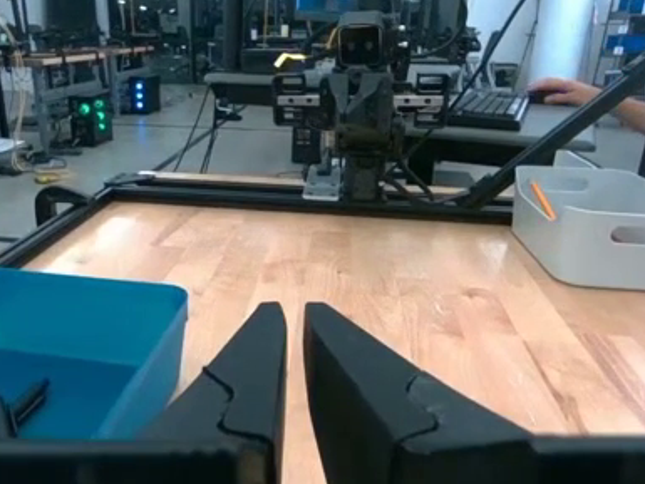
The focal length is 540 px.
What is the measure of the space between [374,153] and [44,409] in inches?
21.25

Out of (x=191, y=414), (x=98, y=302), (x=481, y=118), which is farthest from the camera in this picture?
(x=481, y=118)

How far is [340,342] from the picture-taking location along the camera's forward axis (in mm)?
87

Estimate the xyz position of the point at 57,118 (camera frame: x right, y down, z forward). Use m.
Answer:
(-2.411, -1.133, 4.642)

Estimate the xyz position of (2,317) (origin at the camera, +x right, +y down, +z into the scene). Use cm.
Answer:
(-25.1, 6.0, 39.5)

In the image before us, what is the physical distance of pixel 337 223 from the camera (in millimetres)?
737

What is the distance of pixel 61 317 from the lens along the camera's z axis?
0.393 meters

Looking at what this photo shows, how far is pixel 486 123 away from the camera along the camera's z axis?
1063 mm

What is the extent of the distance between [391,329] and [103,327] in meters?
0.243

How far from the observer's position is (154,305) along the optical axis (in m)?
0.385

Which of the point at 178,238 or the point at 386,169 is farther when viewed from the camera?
the point at 386,169

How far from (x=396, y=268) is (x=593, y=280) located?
0.192 meters

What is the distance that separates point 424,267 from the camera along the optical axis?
0.615 metres

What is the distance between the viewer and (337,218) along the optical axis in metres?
0.752

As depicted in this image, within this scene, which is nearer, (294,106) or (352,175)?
(294,106)

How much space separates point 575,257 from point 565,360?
15.4 centimetres

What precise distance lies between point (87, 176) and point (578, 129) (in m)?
3.626

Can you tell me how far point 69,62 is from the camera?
456.7cm

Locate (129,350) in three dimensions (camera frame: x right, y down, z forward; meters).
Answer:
(-0.147, 0.083, 0.397)

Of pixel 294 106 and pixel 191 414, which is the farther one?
pixel 294 106

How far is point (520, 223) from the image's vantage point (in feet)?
2.293

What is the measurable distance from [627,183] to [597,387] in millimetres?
364

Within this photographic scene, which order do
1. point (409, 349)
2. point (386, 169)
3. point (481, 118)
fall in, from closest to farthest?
point (409, 349) < point (386, 169) < point (481, 118)
